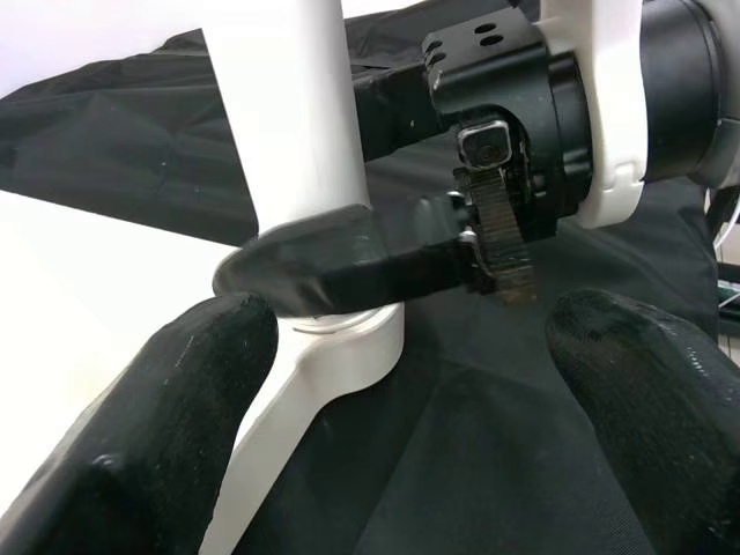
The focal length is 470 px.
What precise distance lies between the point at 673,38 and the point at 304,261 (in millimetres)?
99

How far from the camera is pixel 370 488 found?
0.160m

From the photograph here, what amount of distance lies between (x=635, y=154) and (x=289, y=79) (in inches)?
3.56

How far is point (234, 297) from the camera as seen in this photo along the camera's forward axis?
0.091 m

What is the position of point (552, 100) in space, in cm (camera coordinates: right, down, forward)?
(4.1, -4.0, 10.6)

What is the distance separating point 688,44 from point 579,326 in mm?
71

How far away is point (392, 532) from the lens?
149 mm

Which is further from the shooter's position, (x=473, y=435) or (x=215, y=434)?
(x=473, y=435)

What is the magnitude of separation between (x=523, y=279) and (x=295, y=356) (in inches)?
3.12

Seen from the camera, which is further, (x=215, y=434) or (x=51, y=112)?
(x=51, y=112)

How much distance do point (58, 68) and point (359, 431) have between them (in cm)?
53.1

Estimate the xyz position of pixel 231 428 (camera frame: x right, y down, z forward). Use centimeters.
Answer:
(-2.3, 2.5, 7.9)

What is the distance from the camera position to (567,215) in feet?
0.396

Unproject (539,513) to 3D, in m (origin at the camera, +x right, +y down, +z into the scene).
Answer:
(0.053, 0.075, 0.149)

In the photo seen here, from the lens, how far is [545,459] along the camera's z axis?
0.528 feet

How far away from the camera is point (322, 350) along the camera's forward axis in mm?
160

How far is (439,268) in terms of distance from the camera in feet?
0.366

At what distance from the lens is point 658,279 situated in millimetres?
215

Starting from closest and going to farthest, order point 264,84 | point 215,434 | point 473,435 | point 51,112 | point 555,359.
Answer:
point 215,434
point 555,359
point 264,84
point 473,435
point 51,112

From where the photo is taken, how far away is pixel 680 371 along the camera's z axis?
6.5 centimetres

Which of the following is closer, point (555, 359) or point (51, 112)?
point (555, 359)

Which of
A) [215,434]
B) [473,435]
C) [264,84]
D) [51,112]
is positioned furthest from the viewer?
[51,112]
